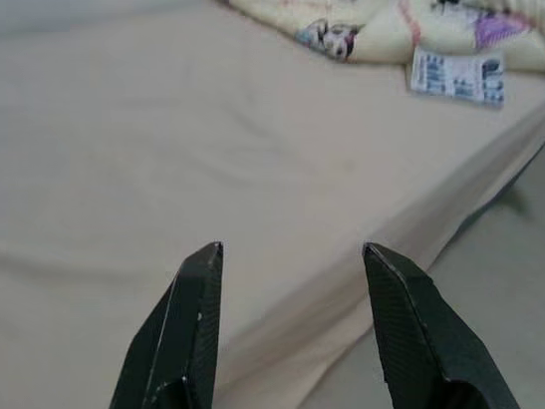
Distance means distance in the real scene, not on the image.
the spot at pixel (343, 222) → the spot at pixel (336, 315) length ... 16.5 centimetres
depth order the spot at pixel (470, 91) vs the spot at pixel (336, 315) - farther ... The spot at pixel (470, 91)
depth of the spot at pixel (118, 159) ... 64.7 centimetres
